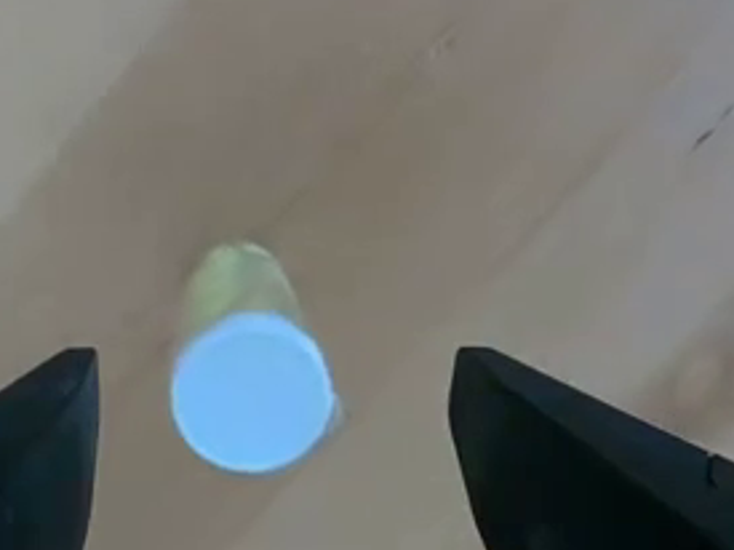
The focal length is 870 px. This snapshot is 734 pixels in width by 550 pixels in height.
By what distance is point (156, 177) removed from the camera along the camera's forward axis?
0.626 feet

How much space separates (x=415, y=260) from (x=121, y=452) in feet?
0.283

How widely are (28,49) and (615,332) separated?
153 millimetres

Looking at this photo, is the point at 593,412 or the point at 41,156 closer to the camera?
the point at 593,412

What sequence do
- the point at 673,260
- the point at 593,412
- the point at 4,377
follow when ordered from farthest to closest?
the point at 673,260
the point at 4,377
the point at 593,412

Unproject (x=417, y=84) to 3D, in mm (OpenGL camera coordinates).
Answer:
(10, 42, -195)

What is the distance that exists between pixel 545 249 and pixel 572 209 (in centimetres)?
1.1

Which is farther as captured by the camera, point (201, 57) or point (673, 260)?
point (673, 260)

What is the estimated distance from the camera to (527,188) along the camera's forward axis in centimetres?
20.8

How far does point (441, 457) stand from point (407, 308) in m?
0.041

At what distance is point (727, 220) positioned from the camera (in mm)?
219

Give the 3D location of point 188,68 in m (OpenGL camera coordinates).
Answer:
(-0.039, 0.045, -0.185)

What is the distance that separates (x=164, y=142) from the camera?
0.619ft

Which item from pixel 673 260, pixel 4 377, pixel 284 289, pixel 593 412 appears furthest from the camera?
pixel 673 260

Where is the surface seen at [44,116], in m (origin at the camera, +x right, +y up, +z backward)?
(-0.072, 0.035, -0.182)

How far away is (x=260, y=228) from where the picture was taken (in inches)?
7.84

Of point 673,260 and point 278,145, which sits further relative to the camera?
point 673,260

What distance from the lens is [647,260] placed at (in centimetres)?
21.9

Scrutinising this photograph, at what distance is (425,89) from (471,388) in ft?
0.354

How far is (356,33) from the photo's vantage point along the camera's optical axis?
18.9 cm

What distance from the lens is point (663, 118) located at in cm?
20.8

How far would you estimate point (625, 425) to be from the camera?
88 millimetres

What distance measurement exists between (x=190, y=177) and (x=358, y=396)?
0.068m
